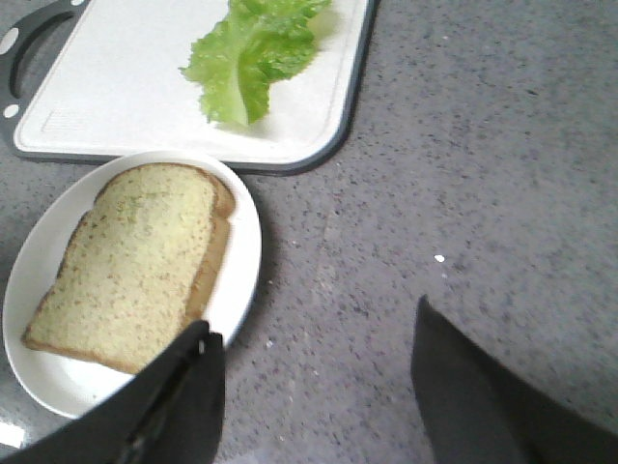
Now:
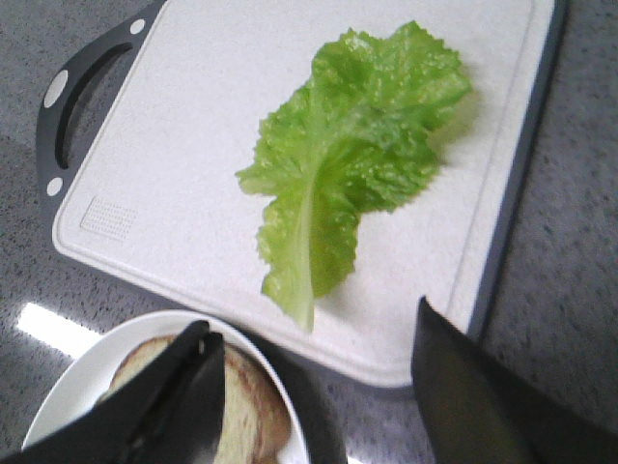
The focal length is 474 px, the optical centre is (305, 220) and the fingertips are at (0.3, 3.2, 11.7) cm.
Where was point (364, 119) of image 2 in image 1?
[267, 21]
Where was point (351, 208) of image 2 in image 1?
[263, 77]
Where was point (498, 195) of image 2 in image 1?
[351, 60]
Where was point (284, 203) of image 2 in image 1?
[217, 78]
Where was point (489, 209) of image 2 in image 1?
[347, 67]
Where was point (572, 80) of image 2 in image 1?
[387, 6]
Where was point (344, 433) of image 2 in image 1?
[271, 198]
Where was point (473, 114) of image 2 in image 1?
[334, 24]
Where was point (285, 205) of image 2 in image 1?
[217, 79]
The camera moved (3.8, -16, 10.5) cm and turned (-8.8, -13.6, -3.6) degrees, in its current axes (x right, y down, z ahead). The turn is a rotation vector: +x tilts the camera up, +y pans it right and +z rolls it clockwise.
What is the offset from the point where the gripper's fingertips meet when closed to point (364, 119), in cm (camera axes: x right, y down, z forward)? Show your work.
In image 1: (267, 21)
Lens distortion: small
Corrected for the turn = (267, 21) rotated by (8.8, 13.6, 3.6) degrees = (398, -73)
Parallax in y = -73 - 119 = -192 px
Pixels from centre = -73 - 220 = -293 px
Depth = (focal length * move down - pixels from centre * move ahead) / parallax = (474 * (-16) - (-293) * 10.5) / (-192) = (-7584 - (-3076.5)) / (-192) = -4507.5 / (-192) = 23.5 cm
Right of the camera = (x - centre x) * depth / focal length = (364 - 305) * 23.5 / 474 = 2.9 cm
Down from the camera = (y - centre y) * depth / focal length = (119 - 220) * 23.5 / 474 = -5.0 cm
From the fingertips = (right, down, depth) - fingertips = (2.9, -5.0, 23.5) - (0.3, 3.2, 11.7) = (2.6, -8.2, 11.8) cm
Would the fingertips close on that exact spot? no
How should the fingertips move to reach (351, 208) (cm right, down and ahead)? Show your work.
In image 1: (263, 77)
Lens distortion: small
Corrected for the turn = (263, 77) rotated by (8.8, 13.6, 3.6) degrees = (389, -8)
Parallax in y = -8 - 208 = -216 px
Pixels from centre = -8 - 220 = -228 px
Depth = (focal length * move down - pixels from centre * move ahead) / parallax = (474 * (-16) - (-228) * 10.5) / (-216) = (-7584 - (-2394)) / (-216) = -5190 / (-216) = 24.0 cm
Right of the camera = (x - centre x) * depth / focal length = (351 - 305) * 24.0 / 474 = 2.3 cm
Down from the camera = (y - centre y) * depth / focal length = (208 - 220) * 24.0 / 474 = -0.6 cm
From the fingertips = (right, down, depth) - fingertips = (2.3, -0.6, 24.0) - (0.3, 3.2, 11.7) = (2.0, -3.8, 12.3) cm
Would the fingertips close on that exact spot? no
